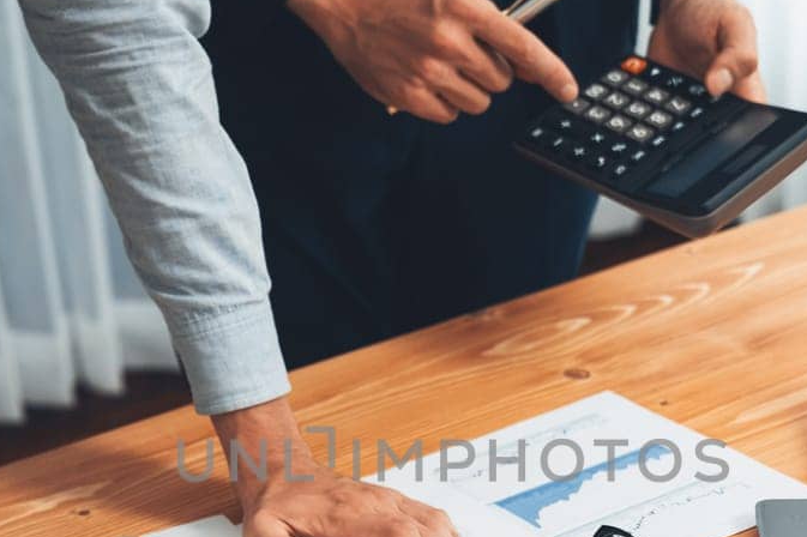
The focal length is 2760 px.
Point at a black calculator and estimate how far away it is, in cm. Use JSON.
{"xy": [669, 144], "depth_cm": 173.4}
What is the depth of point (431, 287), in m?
2.038
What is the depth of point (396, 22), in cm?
178.1
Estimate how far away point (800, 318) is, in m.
1.771
